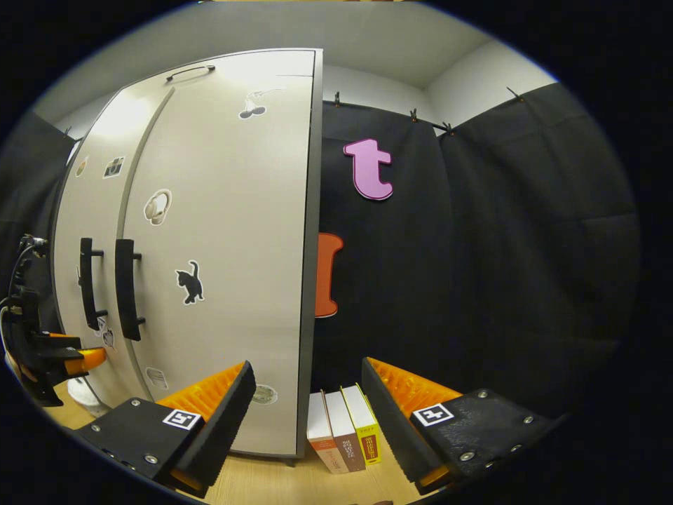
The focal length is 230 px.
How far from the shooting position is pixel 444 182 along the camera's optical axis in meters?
0.978

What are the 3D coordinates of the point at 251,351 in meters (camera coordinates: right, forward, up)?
(-0.101, 0.235, -0.139)

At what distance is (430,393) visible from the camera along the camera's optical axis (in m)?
0.089

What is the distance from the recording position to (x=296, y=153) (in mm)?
254

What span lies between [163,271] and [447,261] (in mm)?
1001

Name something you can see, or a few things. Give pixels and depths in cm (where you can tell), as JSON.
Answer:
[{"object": "shoe cabinet", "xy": [191, 231], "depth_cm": 22.4}, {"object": "tabletop", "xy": [268, 484]}]

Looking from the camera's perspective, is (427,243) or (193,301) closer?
(193,301)

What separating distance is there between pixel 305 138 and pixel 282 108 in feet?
0.249

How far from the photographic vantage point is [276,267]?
245 millimetres

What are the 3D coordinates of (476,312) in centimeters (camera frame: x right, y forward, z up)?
(57.5, 74.2, -26.3)

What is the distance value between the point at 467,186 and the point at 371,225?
52.2 cm

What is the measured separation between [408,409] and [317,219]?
227 mm

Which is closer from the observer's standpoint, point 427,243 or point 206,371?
point 206,371

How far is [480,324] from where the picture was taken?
70.6 centimetres

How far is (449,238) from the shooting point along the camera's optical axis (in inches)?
36.70

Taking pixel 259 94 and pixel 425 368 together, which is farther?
pixel 425 368

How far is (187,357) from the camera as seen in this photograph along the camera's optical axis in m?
0.215

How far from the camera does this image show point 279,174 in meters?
0.249
